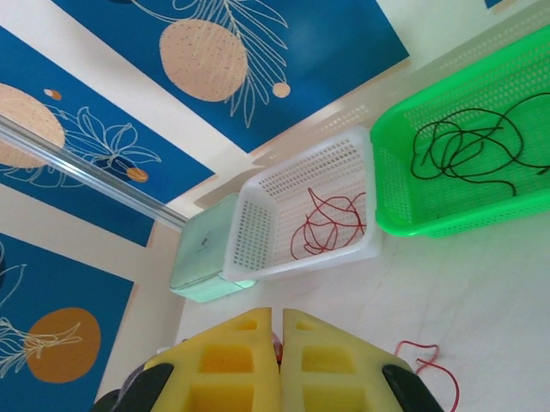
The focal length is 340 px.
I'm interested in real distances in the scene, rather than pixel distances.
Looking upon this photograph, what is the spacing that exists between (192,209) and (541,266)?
0.878 metres

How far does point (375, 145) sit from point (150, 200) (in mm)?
712

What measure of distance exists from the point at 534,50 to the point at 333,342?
61.3 cm

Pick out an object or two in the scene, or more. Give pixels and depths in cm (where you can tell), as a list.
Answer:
- green basket (404,219)
- white basket (258,232): 79.2 cm
- red coil (326,223): 70.5 cm

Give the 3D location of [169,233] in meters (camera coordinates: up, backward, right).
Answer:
(-0.086, -1.074, -0.330)

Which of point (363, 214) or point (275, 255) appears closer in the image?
point (363, 214)

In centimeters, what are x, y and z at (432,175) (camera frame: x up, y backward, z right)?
(5.3, -58.6, 27.8)

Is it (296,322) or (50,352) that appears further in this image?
(50,352)

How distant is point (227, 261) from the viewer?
0.714 meters

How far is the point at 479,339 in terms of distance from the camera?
16.92 inches

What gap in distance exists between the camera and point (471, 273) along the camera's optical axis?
1.554 feet

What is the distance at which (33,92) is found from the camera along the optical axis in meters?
0.734

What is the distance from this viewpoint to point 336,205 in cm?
71.0

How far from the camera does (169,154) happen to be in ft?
2.839

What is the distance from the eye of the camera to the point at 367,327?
1.784 ft

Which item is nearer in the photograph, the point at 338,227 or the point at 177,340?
the point at 338,227

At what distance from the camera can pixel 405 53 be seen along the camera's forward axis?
0.588 metres

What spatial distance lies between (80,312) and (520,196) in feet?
2.969
